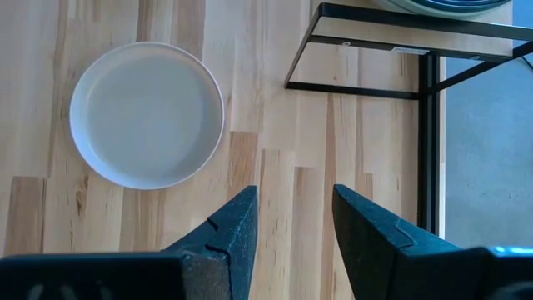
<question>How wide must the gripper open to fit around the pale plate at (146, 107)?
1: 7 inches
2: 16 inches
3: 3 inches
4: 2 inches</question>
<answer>1</answer>
